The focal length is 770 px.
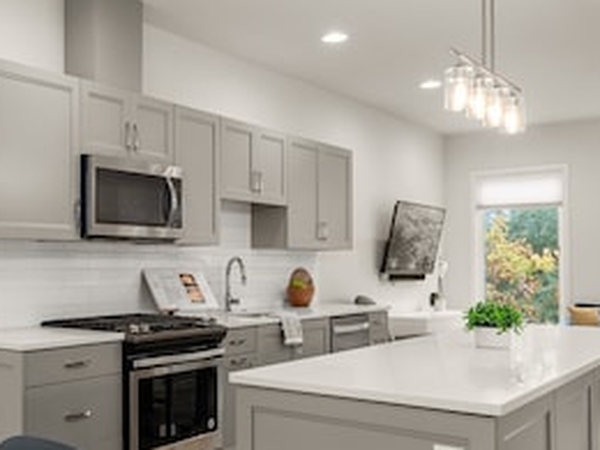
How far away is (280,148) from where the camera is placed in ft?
18.6

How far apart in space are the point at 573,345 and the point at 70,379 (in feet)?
7.18

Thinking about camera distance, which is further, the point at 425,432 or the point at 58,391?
the point at 58,391

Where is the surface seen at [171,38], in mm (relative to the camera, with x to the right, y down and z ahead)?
(-861, -1246, 5082)

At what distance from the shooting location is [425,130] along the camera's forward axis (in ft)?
29.6

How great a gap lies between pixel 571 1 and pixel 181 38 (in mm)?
2339

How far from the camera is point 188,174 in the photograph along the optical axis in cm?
467

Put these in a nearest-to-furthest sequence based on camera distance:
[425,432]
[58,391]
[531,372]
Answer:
[425,432] < [531,372] < [58,391]

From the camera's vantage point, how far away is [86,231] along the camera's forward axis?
388 cm

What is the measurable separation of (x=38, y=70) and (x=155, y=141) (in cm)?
96

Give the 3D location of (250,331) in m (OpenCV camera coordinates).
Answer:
(-0.32, 0.66, 4.78)

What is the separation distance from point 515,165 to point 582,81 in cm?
214

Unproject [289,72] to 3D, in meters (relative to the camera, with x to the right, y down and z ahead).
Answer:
(-0.11, -1.22, 6.32)

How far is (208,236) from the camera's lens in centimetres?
483

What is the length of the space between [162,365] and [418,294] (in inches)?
204

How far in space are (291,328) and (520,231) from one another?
4.83 meters

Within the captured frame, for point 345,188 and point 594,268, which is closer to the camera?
point 345,188

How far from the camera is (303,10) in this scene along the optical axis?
4.83 metres

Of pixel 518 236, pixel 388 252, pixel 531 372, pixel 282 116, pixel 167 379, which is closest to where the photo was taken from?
pixel 531 372

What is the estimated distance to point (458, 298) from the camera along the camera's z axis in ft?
31.0

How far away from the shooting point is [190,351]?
162 inches

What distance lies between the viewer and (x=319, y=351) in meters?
5.55

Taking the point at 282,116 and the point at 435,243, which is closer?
the point at 282,116
